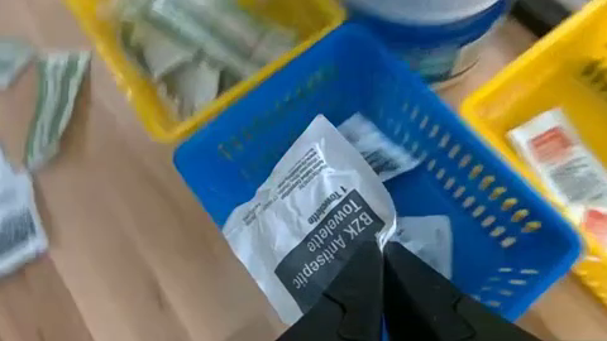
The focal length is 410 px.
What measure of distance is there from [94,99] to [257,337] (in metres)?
0.190

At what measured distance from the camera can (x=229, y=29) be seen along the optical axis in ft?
0.797

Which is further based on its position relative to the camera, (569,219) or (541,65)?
(541,65)

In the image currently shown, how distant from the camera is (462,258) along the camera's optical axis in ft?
0.685

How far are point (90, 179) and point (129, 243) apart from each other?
0.051 m

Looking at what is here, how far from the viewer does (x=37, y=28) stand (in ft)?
1.034

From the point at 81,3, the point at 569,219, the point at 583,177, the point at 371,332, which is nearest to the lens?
the point at 371,332

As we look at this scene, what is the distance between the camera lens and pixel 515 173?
0.167 meters

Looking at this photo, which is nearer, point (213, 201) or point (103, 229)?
point (213, 201)

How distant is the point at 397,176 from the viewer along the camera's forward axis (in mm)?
229

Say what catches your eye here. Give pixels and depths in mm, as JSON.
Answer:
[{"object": "blue bin", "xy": [465, 200], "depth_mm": 206}, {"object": "white towelette packet", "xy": [311, 227], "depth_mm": 124}]

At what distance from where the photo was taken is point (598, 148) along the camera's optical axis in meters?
0.216

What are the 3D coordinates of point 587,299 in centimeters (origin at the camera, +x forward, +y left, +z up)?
(19.4, -14.8, -6.7)

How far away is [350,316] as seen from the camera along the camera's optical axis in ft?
0.211

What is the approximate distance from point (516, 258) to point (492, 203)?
0.103 ft

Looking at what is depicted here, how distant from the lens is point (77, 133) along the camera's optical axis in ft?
0.914

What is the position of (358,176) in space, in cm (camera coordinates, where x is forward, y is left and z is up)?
(12.1, -1.7, -0.2)

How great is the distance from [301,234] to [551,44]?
156mm
